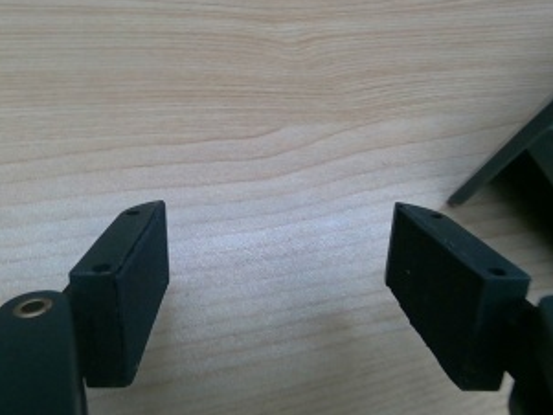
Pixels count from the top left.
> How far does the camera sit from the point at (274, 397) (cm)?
It's 10.8 centimeters away.
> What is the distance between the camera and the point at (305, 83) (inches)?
The point at (305, 83) sits about 6.6 inches away.
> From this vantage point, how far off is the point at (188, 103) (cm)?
The camera is 15.2 centimeters from the point at (188, 103).
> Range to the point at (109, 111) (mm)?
Close to 144 millimeters.
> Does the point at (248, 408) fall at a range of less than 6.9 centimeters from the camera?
no
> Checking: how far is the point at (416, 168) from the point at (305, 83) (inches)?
I get 2.2 inches.
